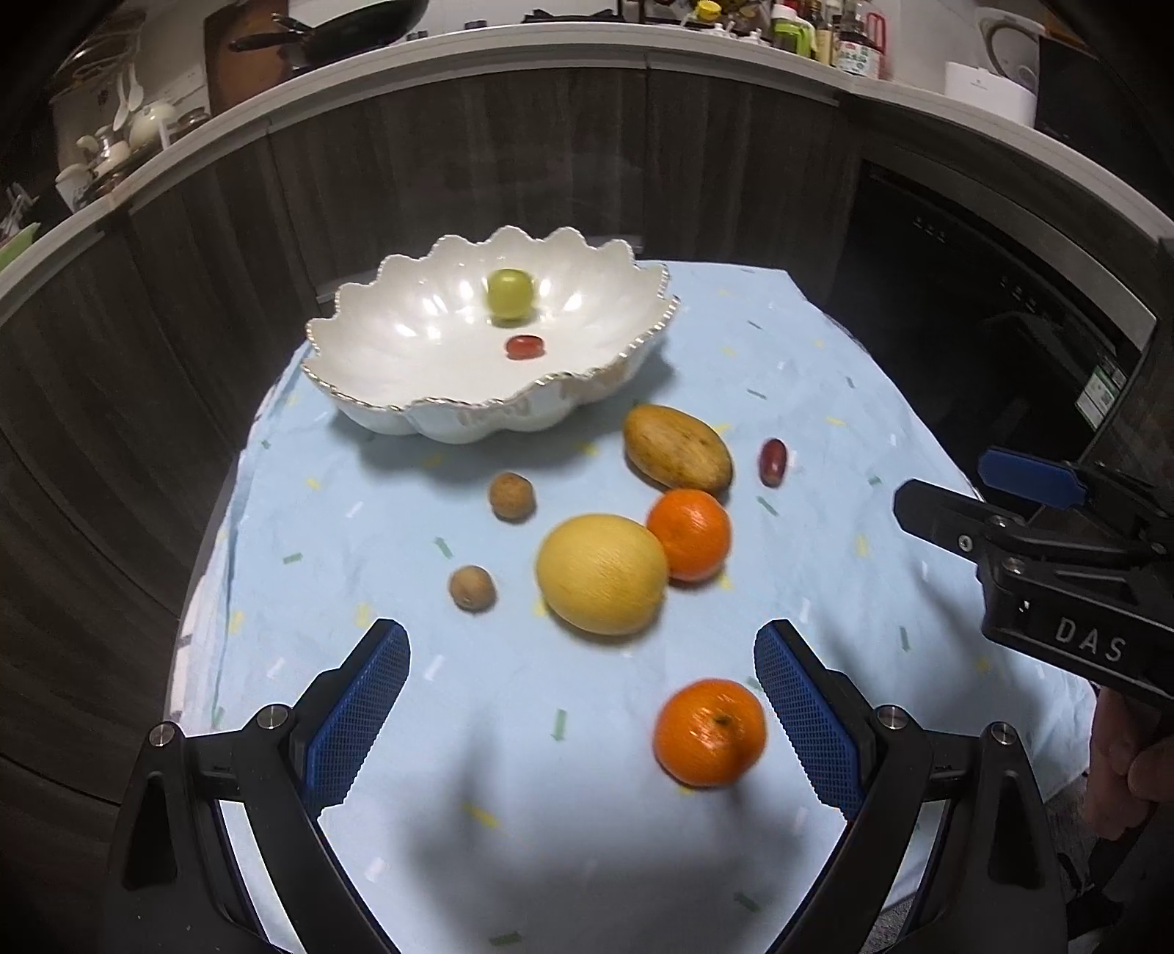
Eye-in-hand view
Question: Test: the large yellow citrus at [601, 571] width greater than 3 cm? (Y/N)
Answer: Y

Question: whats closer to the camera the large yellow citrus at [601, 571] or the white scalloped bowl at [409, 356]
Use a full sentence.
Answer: Looking at the large yellow citrus at [601, 571] and the white scalloped bowl at [409, 356], the camera sits closer to the large yellow citrus.

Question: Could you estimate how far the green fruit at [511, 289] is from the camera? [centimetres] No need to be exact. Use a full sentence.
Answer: From the lens, the green fruit at [511, 289] is about 36 cm away.

